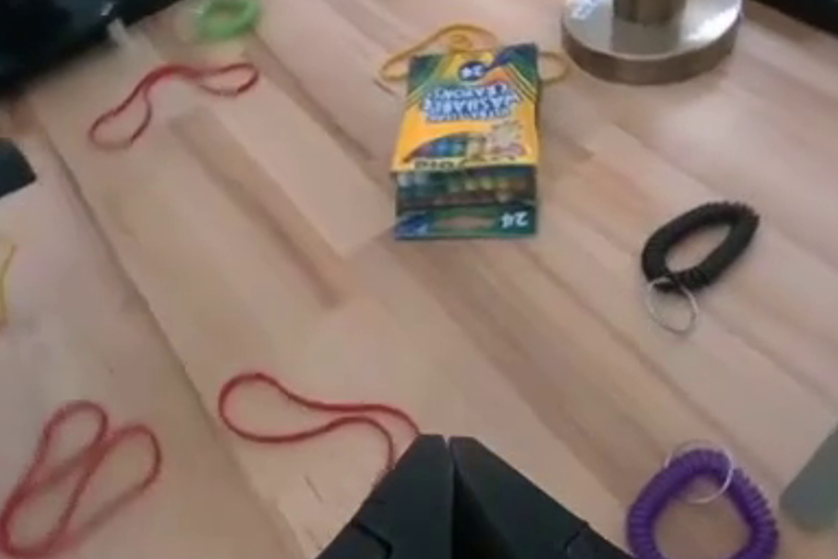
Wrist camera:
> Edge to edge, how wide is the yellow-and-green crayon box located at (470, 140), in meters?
I'd estimate 0.070 m.
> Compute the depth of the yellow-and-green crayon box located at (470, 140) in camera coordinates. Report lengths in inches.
14.0 in, roughly.
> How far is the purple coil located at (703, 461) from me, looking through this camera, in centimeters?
26.1 cm from the camera.
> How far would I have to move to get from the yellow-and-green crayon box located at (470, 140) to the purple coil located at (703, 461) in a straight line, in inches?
Roughly 7.5 in in a straight line.
